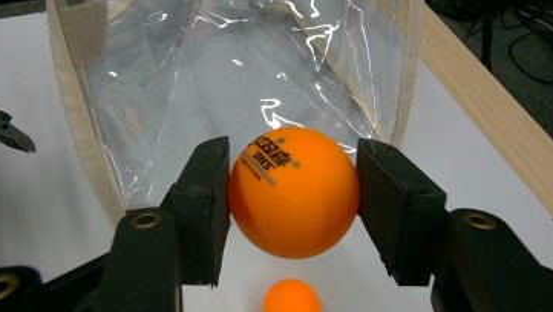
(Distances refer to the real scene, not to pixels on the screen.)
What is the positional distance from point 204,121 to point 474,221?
26.7 cm

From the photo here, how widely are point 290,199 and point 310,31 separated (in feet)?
1.126

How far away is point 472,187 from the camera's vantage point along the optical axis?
31.6cm

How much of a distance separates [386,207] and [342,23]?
1.152 feet

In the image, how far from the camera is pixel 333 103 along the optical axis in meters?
0.338

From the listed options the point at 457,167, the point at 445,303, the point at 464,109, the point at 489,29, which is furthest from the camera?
the point at 489,29

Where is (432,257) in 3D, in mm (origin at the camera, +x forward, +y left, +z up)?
(74, -34, -22)

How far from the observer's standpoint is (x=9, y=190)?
25.7 centimetres

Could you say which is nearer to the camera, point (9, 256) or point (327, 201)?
point (327, 201)

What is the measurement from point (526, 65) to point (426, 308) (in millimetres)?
1512

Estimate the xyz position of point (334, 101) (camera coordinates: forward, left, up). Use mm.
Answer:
(339, -59, 56)

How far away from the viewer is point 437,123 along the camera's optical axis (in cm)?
34.5

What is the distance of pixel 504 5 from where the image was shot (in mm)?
1435

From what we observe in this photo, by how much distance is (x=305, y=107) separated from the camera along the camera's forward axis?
33.1 cm

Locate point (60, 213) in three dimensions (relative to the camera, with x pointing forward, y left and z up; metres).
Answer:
(0.255, 0.169, -0.045)

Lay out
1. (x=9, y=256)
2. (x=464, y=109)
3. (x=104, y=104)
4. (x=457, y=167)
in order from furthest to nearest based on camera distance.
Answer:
(x=464, y=109) → (x=457, y=167) → (x=104, y=104) → (x=9, y=256)

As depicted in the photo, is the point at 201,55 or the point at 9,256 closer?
the point at 9,256

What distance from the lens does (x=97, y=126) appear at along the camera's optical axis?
0.543ft

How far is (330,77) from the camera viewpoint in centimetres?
35.2

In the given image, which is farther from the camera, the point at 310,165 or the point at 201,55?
the point at 201,55

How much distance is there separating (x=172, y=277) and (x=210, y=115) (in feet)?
0.885

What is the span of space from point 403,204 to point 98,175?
16.1cm

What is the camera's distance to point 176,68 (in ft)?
1.088
